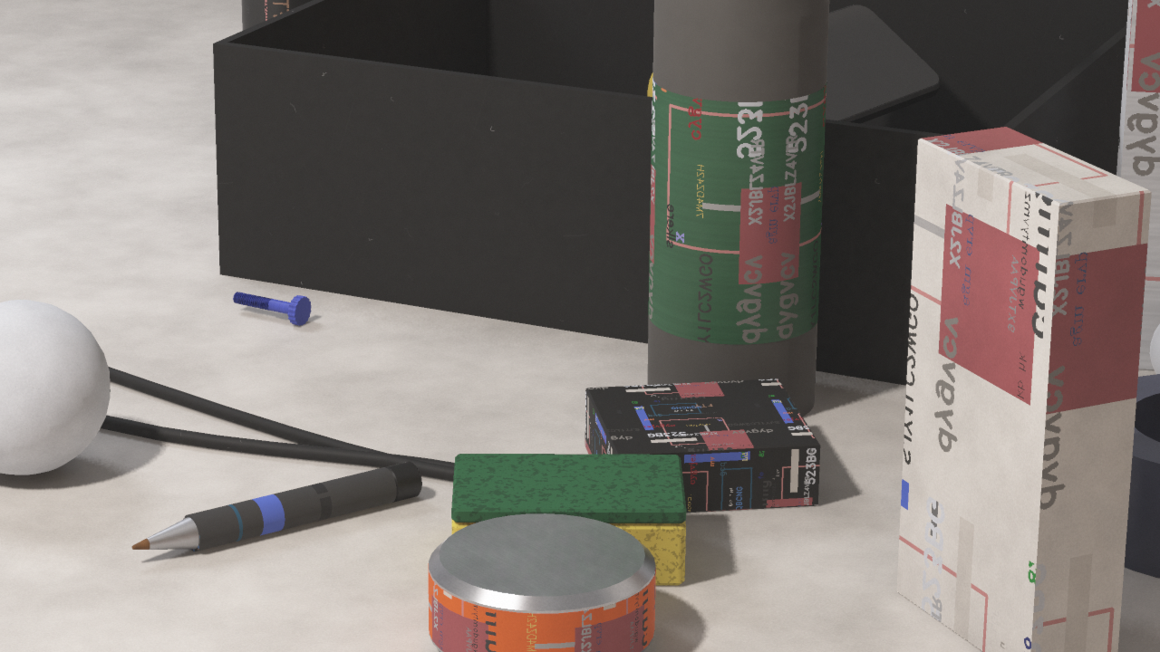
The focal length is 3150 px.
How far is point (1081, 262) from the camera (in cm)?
110.5
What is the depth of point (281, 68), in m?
1.538
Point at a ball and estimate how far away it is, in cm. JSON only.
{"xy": [47, 387], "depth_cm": 129.7}
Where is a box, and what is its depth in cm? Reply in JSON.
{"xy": [1020, 392], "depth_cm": 113.1}
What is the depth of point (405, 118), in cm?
151.7
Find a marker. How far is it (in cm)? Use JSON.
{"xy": [288, 509], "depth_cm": 127.6}
